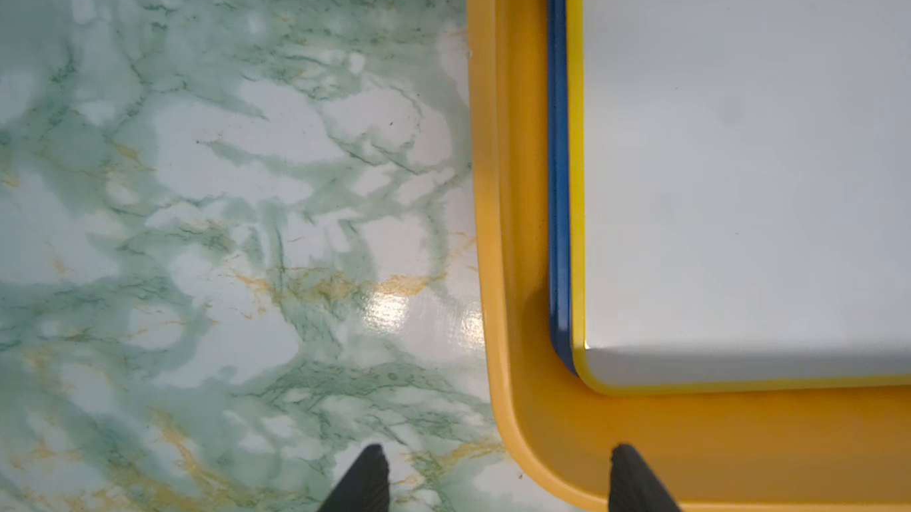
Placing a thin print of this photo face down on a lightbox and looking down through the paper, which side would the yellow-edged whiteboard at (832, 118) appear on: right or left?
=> left
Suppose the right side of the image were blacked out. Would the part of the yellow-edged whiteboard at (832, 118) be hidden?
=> yes
